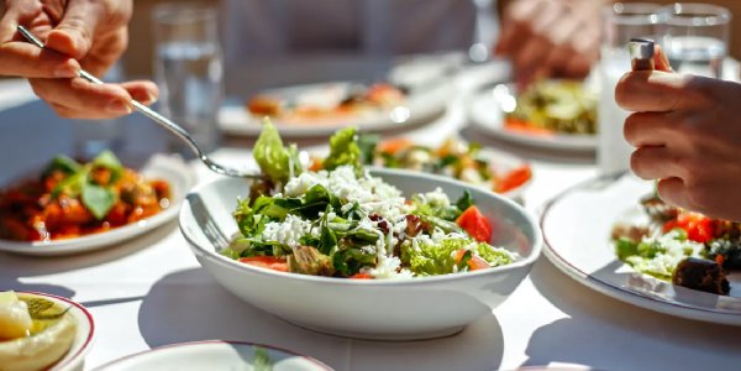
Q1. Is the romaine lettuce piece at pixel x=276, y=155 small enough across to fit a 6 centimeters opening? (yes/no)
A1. yes

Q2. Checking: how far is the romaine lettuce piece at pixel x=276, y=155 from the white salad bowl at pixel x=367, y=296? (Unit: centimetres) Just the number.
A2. 20.2

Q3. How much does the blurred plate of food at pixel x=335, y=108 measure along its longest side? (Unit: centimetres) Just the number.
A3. 23.8

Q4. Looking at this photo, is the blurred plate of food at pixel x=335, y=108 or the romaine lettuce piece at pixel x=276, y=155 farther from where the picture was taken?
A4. blurred plate of food

